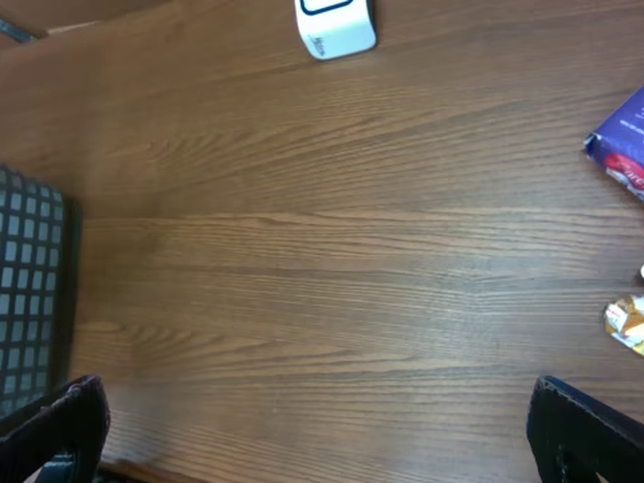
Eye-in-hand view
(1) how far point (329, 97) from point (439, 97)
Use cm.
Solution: 14.3 cm
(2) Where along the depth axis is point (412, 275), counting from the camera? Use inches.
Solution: 19.3 in
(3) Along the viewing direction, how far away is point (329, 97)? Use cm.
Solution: 57.4 cm
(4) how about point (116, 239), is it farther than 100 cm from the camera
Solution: nope
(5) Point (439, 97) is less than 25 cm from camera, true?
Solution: nope
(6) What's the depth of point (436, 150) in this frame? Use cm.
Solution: 50.5 cm
